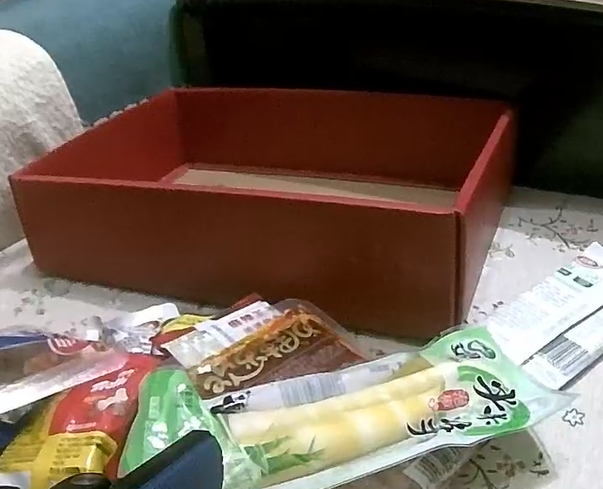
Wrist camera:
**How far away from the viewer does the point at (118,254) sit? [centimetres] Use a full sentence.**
The point at (118,254) has a depth from the camera of 35.5cm.

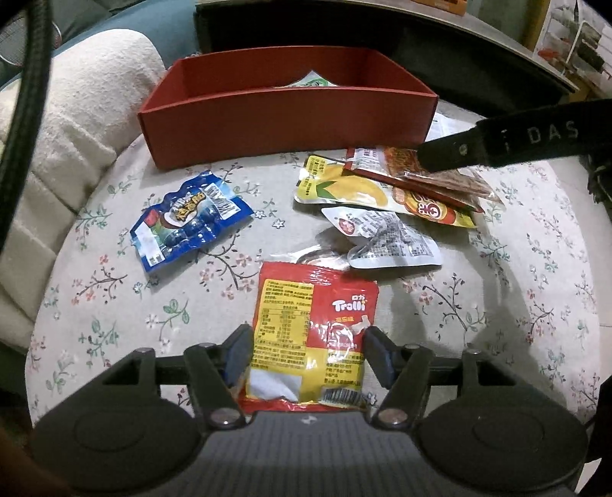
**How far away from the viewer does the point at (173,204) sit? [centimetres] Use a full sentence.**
The point at (173,204) has a depth from the camera of 20.9cm.

